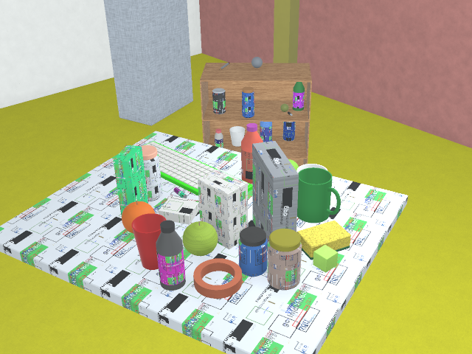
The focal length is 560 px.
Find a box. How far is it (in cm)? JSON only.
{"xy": [130, 176], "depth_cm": 137.3}
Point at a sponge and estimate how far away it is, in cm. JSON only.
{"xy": [324, 237], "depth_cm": 129.9}
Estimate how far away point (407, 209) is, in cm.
285.1
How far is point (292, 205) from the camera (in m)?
1.23
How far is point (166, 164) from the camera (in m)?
1.67
